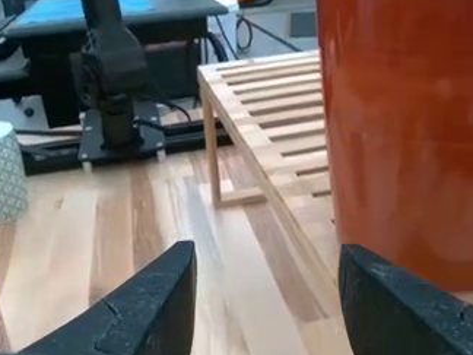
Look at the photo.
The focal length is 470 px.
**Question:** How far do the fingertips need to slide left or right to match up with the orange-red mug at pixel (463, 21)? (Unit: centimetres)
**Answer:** 5.8 cm to the right

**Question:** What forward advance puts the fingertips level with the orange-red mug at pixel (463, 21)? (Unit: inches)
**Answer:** 1.9 in

